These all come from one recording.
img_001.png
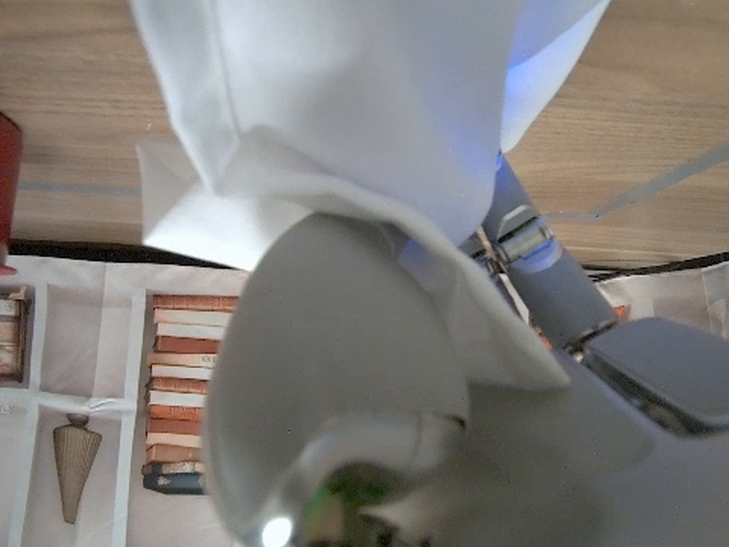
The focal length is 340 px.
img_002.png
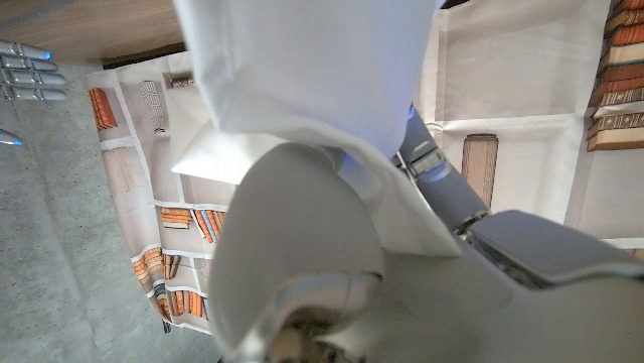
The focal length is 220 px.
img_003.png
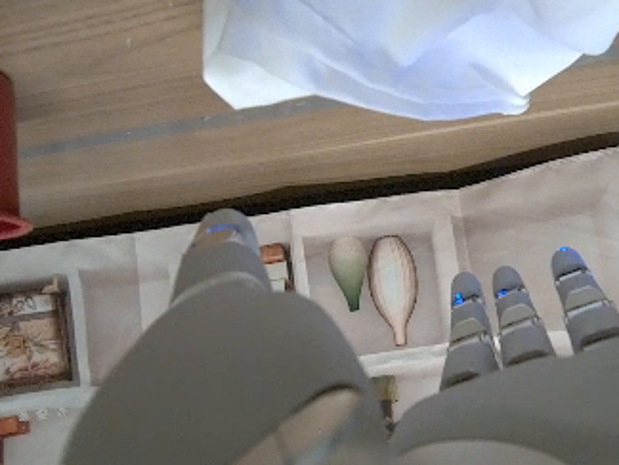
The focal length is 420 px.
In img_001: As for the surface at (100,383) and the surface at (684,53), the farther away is the surface at (100,383).
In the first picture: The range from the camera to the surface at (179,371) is 18.7 inches.
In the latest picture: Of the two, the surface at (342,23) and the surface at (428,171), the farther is the surface at (428,171).
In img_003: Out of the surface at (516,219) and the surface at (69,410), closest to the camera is the surface at (516,219).
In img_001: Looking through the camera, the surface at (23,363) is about 19.1 inches away.
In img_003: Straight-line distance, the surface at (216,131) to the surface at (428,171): 10.0 inches.
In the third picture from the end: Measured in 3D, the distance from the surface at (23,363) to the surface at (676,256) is 34.8 inches.
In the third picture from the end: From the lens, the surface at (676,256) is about 15.9 inches away.
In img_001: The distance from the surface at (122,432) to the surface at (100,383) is 2.7 inches.
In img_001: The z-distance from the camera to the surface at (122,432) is 18.3 inches.
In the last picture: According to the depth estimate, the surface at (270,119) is 14.0 inches from the camera.
